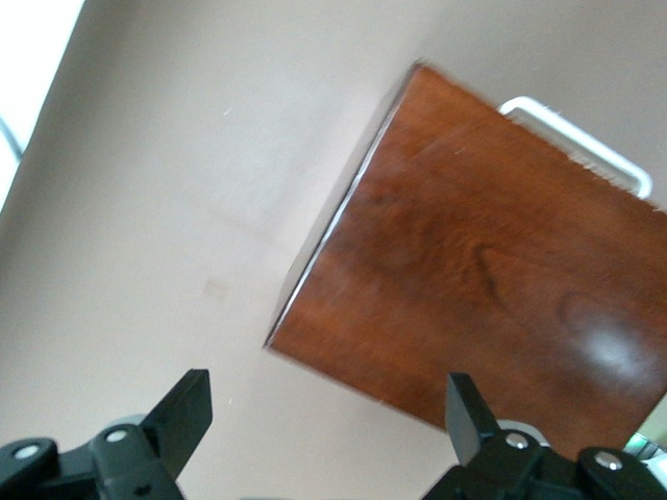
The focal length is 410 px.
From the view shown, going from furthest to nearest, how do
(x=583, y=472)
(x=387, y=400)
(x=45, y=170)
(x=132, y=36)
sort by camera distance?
1. (x=45, y=170)
2. (x=132, y=36)
3. (x=387, y=400)
4. (x=583, y=472)

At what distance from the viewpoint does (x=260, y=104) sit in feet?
1.61

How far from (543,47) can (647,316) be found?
337 mm

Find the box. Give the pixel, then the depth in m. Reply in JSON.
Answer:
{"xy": [614, 353], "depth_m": 0.345}

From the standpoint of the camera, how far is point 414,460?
61.0cm

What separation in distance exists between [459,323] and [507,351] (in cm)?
5.0

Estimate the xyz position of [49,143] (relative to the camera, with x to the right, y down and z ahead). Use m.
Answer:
(-0.354, -0.137, 0.493)

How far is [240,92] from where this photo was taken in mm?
487

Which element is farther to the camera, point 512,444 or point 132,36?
point 132,36

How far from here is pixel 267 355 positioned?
1.853 feet

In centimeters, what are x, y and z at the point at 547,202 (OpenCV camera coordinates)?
(16.7, -4.1, 31.7)

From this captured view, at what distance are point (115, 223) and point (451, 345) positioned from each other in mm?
438

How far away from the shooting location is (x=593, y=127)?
50.9 centimetres

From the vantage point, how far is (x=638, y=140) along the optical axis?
51.3 centimetres

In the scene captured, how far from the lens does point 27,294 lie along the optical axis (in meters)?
0.54

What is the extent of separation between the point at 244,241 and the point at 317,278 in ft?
0.76

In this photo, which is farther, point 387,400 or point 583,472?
point 387,400

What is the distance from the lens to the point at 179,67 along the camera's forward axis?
479mm
